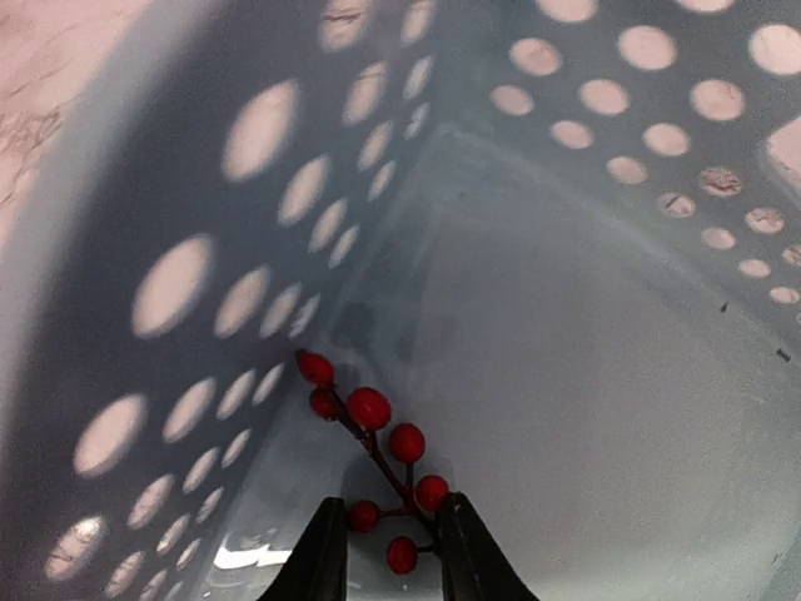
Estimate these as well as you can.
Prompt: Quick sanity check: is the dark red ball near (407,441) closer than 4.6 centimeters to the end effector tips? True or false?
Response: True

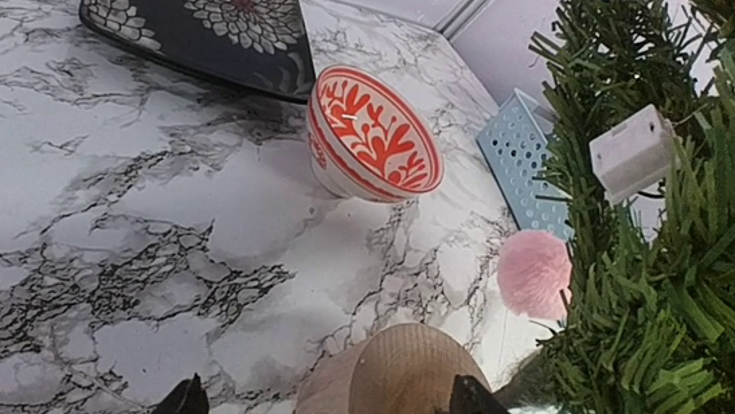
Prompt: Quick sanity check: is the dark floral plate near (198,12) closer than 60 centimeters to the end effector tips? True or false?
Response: True

